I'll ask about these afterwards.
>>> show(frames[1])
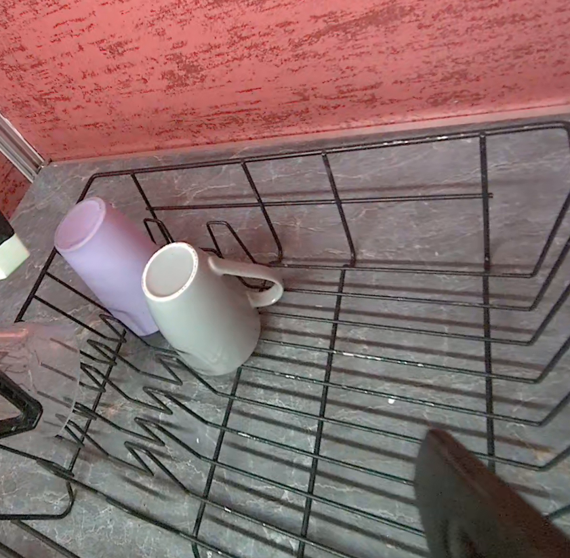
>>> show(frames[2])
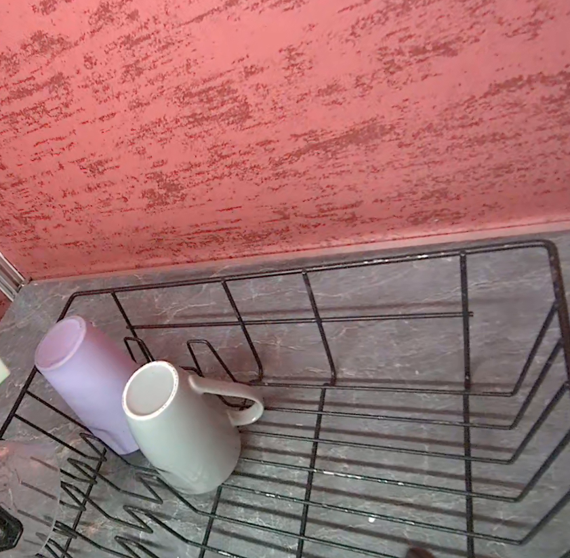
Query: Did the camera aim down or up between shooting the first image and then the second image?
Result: up
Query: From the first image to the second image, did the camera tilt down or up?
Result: up
